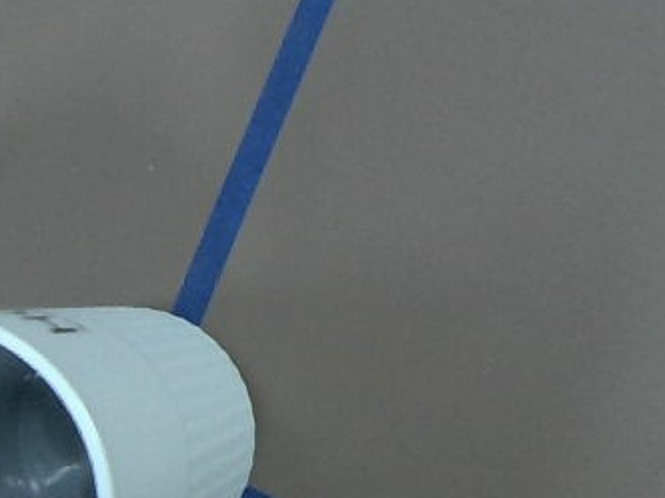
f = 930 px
(1) Tell me the distance from the viewpoint to the surface at (359, 213).
Solution: 0.271 m
(2) If you measured from the camera, would the surface at (627, 259) or the surface at (67, 123) be closer?
Solution: the surface at (627, 259)
(3) Say the depth of the surface at (243, 229).
Solution: 0.280 m
(4) Does the surface at (299, 187) sit beyond the 0.62 m mark from the camera?
Solution: no
